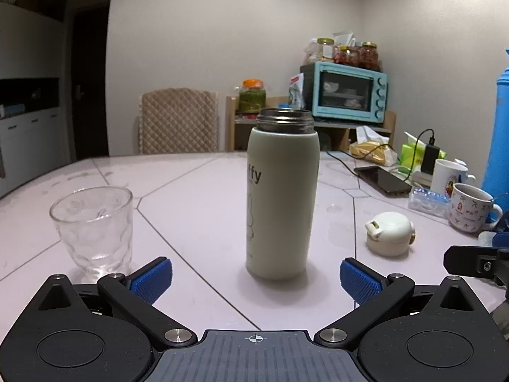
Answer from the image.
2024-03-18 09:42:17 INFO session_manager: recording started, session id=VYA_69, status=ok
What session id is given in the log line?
The session id is VYA_69.
Tell me how far into the scene the bottle @ x=281, y=195 sits, measured from the camera. Round it.
23 centimetres
Not the length, the width: how wide is the bottle @ x=281, y=195? Round it.
6 centimetres
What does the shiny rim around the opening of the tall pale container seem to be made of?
Shiny metal
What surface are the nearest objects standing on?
They are standing on a large white table with thin dark lines across its top.
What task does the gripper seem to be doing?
It seems to be lining up to grasp the pale, open-topped bottle in front of it.
